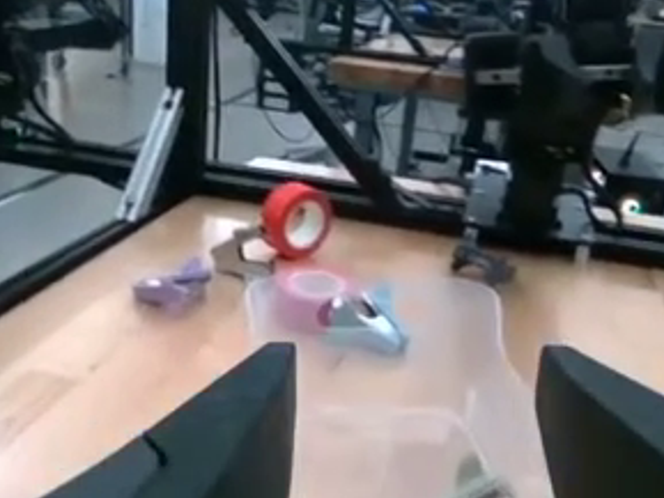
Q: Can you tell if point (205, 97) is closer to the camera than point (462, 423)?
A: Nope.
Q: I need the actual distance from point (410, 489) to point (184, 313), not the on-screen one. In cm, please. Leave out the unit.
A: 23.2
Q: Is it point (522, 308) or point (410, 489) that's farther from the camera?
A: point (522, 308)
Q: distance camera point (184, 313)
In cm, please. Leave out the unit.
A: 53.9
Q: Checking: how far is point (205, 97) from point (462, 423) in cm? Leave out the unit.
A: 48.4
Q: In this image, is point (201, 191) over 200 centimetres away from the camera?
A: Nope.
